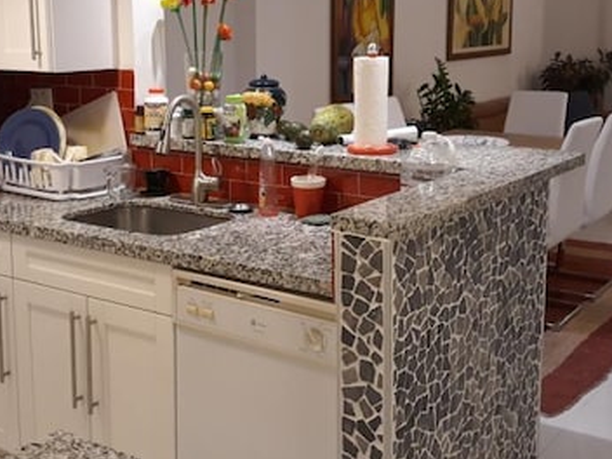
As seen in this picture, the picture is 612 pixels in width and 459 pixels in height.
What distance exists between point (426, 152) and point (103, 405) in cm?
129

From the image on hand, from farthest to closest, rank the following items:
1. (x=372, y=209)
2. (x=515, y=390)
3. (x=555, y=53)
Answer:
(x=555, y=53) → (x=515, y=390) → (x=372, y=209)

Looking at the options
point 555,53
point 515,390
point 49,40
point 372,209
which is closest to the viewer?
point 372,209

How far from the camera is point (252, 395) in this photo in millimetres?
2434

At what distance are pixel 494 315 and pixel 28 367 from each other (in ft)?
5.02

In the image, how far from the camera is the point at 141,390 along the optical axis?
2699 millimetres

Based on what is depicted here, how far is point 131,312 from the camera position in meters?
2.67

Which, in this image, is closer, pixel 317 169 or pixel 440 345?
pixel 440 345

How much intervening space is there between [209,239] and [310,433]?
2.18 ft

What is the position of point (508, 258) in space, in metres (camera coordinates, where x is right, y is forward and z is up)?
(0.57, 2.58, -0.08)

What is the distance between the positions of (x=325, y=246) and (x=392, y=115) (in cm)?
338

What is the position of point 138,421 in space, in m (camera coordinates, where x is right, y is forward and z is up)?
(-0.50, 2.73, -0.57)

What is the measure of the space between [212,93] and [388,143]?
70cm

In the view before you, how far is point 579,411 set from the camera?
3.70m

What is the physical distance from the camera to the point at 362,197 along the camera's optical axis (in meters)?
2.90

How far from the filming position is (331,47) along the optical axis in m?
6.09

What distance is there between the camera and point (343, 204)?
9.67 ft

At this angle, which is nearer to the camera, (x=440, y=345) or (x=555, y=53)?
(x=440, y=345)

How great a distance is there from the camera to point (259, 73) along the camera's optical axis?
538 centimetres

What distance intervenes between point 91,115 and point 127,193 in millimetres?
508

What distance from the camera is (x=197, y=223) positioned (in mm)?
3092

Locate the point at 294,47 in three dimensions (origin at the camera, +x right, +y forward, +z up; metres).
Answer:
(-0.07, 5.73, 1.17)

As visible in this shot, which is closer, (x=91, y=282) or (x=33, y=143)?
(x=91, y=282)
